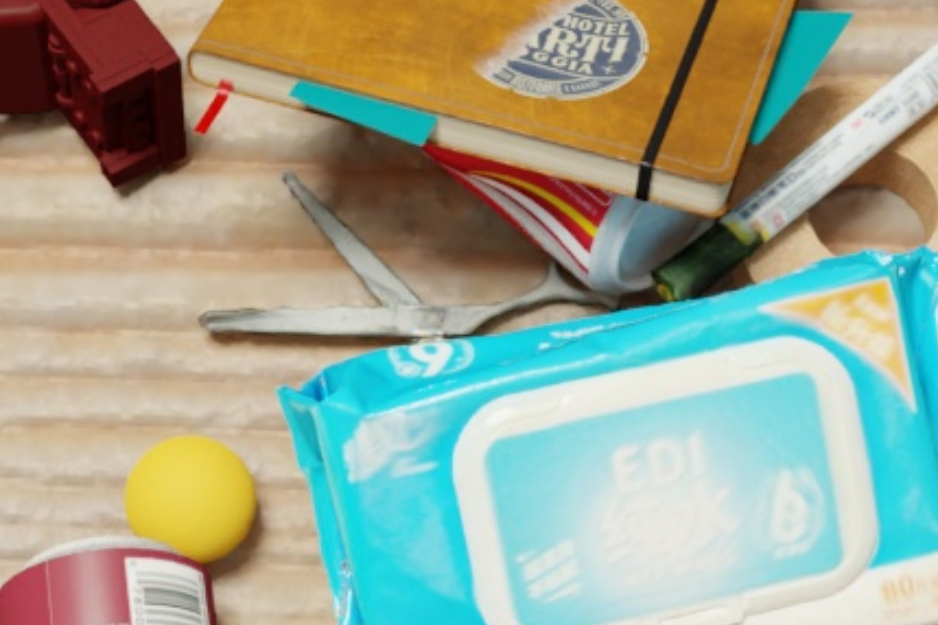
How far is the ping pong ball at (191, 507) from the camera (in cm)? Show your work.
Edges: (123, 500), (258, 500)
Physical size: about 4.2 cm
Apparent size = 258 - 123 = 135 px
Focal length: about 2010 px
Distance from the camera = focal length * physical size / apparent size = 2010 * 4.2 / 135 = 62.5 cm
